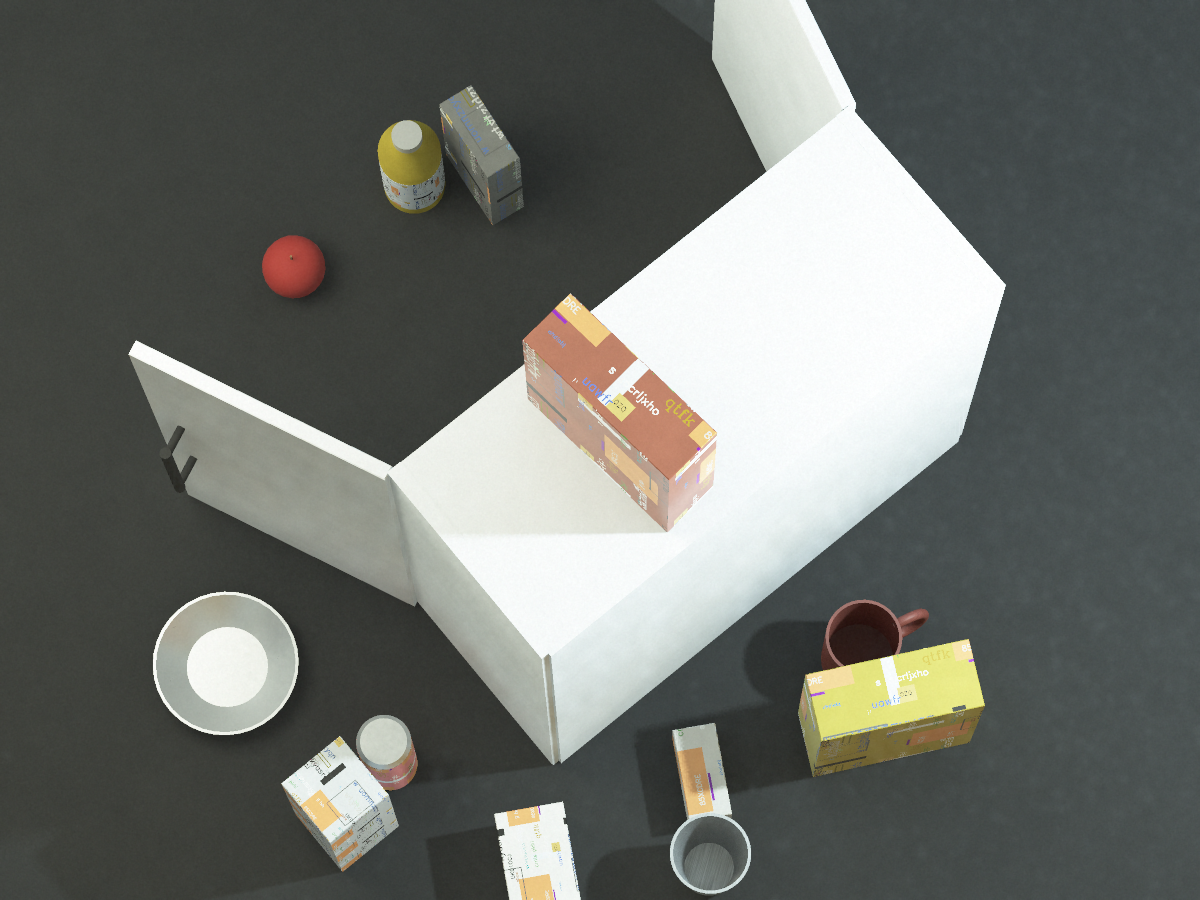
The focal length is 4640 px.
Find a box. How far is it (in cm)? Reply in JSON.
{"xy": [341, 803], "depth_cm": 435.9}
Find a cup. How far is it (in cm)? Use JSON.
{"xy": [710, 853], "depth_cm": 453.9}
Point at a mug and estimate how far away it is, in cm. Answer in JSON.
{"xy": [866, 633], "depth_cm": 458.8}
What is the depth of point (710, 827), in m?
4.489
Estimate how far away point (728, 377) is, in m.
4.070
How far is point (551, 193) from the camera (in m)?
4.698
